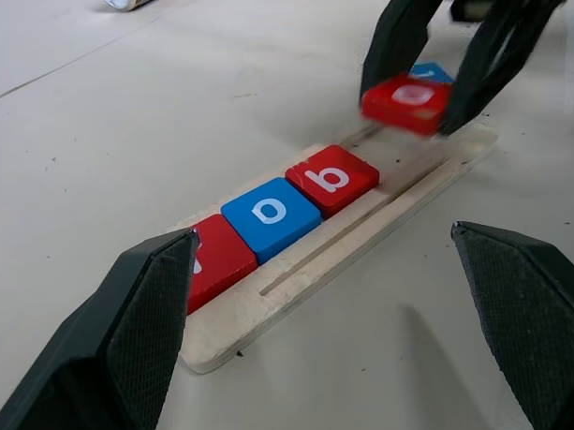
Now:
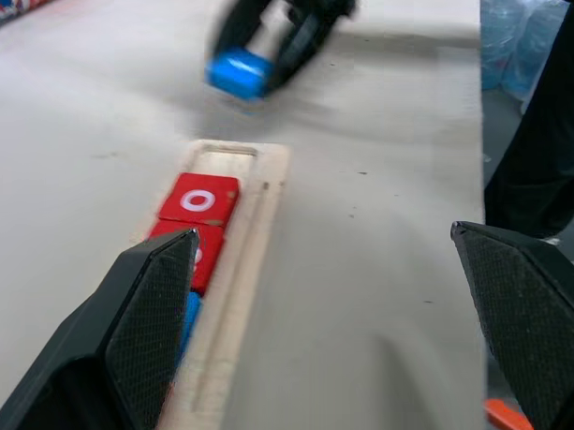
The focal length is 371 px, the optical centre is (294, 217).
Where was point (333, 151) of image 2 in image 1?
hidden
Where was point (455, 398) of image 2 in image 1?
out of view
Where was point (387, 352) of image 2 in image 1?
hidden
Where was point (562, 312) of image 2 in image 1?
on the gripper
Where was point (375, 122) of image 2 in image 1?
hidden
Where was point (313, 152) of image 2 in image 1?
hidden
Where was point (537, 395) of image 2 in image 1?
on the gripper
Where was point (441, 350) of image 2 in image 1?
out of view
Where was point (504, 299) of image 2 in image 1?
on the gripper
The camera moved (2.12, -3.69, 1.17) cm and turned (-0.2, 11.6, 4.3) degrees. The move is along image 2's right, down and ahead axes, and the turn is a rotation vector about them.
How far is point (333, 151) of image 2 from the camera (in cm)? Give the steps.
Same point in image 1: hidden, so can't triangulate
Depth by eye ≈ 21.1 cm
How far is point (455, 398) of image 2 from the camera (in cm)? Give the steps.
Same point in image 1: out of view, so can't triangulate
Depth by eye ≈ 11.9 cm
